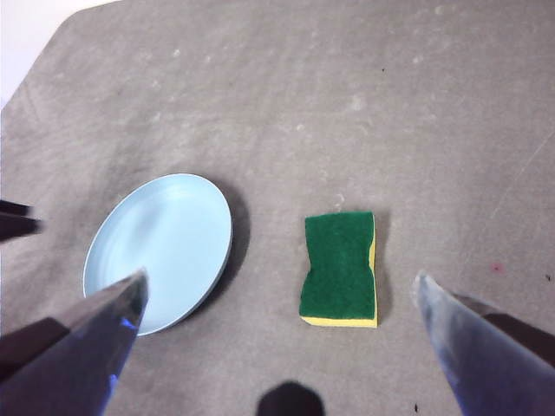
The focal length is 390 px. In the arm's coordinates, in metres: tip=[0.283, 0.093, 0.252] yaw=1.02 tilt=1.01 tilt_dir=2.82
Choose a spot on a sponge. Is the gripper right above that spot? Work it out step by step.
Sponge: at (340, 269)
Spot straight below the gripper: (379, 394)
Gap right in the picture ≈ -0.016 m
Gap up in the picture ≈ 0.096 m
Picture right, in the arm's axes = (cos(yaw), sin(yaw)) = (cos(1.02), sin(1.02)) = (0.523, 0.852)
Picture up, in the arm's axes = (-sin(yaw), cos(yaw)) = (-0.852, 0.523)
Move = gap right · picture right + gap up · picture up = -0.016 · (0.523, 0.852) + 0.096 · (-0.852, 0.523) = (-0.090, 0.037) m
Target = tip + move = (0.283, 0.093) + (-0.090, 0.037) = (0.193, 0.130) m
Length of the move = √((-0.090)² + 0.037²) = 0.097 m
Lined up (within 0.02 m)? 0.097 ≥ 0.02, so no
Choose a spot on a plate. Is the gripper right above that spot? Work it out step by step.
Plate: at (159, 251)
Spot straight below the gripper: (379, 394)
Gap right in the picture ≈ -0.236 m
Gap up in the picture ≈ 0.164 m
Picture right, in the arm's axes = (cos(yaw), sin(yaw)) = (cos(1.02), sin(1.02)) = (0.523, 0.852)
Picture up, in the arm's axes = (-sin(yaw), cos(yaw)) = (-0.852, 0.523)
Move = gap right · picture right + gap up · picture up = -0.236 · (0.523, 0.852) + 0.164 · (-0.852, 0.523) = (-0.263, -0.115) m
Target = tip + move = (0.283, 0.093) + (-0.263, -0.115) = (0.020, -0.022) m
Length of the move = √((-0.263)² + (-0.115)²) = 0.287 m
Lined up (within 0.02 m)? 0.287 ≥ 0.02, so no
